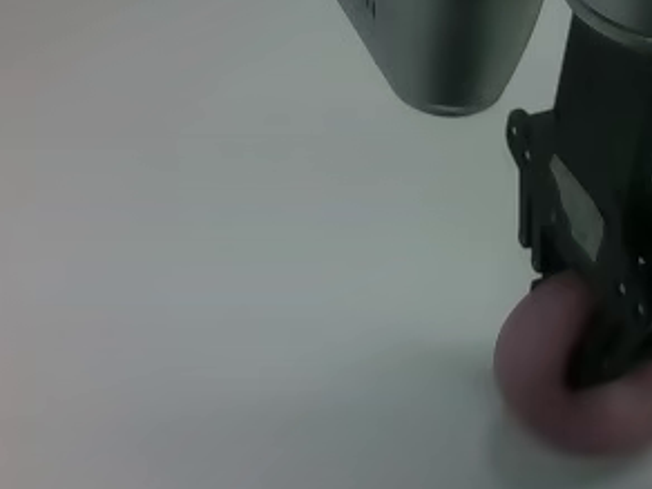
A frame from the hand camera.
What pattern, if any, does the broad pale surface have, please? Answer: Plain, with no pattern
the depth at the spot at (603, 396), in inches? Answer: Approximately 18.5 in
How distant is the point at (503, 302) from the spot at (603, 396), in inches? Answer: Approximately 2.7 in
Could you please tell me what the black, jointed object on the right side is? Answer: It is a robot gripper.
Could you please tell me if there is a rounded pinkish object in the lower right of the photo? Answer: Yes, there is a rounded pinkish object in the lower right.
